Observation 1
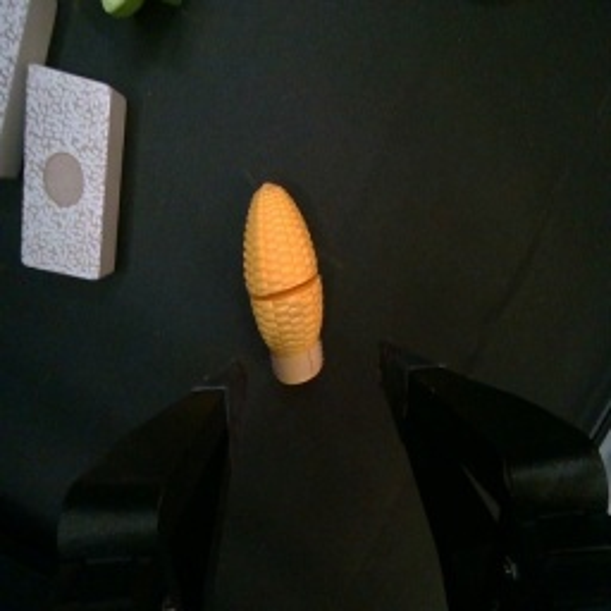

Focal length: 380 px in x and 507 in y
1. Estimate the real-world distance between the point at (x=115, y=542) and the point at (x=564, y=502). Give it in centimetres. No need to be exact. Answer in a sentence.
The point at (x=115, y=542) and the point at (x=564, y=502) are 9 centimeters apart.
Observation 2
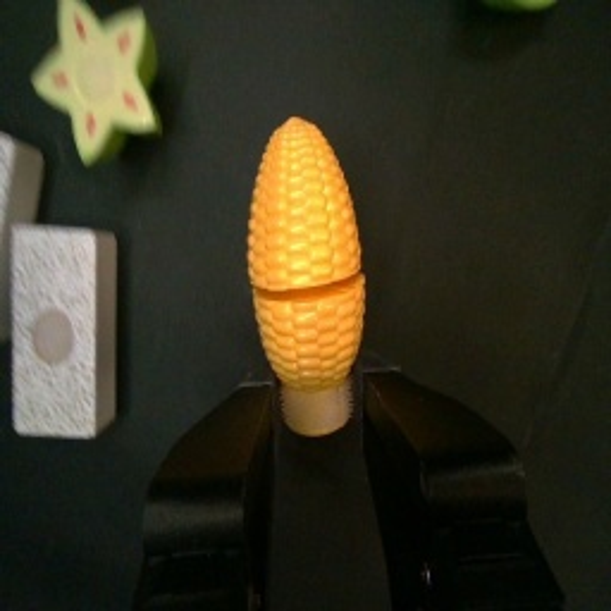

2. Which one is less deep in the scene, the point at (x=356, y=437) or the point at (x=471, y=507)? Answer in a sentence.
Comparing the point at (x=356, y=437) with the point at (x=471, y=507), the nearer to the camera is the point at (x=471, y=507).
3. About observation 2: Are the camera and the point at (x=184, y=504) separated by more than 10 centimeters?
No
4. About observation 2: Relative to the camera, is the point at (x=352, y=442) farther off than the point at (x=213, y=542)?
Yes
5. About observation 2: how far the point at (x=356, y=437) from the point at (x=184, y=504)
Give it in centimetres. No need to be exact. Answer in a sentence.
The direct distance between the point at (x=356, y=437) and the point at (x=184, y=504) works out to 12 centimeters.
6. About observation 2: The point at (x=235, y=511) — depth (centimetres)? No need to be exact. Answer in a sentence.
The point at (x=235, y=511) is at a depth of 7 centimeters.
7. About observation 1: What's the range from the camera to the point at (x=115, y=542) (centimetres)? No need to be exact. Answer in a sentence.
Measured from the camera, the point at (x=115, y=542) is 7 centimeters away.
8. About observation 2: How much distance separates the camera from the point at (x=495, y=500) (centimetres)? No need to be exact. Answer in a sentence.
From the lens, the point at (x=495, y=500) is about 7 centimeters away.
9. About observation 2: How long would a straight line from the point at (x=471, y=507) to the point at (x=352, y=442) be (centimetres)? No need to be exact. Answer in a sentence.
The distance from the point at (x=471, y=507) to the point at (x=352, y=442) is 11 centimeters.
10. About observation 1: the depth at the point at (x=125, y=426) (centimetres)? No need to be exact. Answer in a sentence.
From the lens, the point at (x=125, y=426) is about 23 centimeters away.
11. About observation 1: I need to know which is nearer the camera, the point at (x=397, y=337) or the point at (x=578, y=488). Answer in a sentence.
When the point at (x=397, y=337) and the point at (x=578, y=488) are compared by distance to the camera, the closer is the point at (x=578, y=488).
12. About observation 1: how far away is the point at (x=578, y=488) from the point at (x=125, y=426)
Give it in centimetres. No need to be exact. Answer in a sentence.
Taking depth into account, the point at (x=125, y=426) and the point at (x=578, y=488) are 23 centimeters apart.
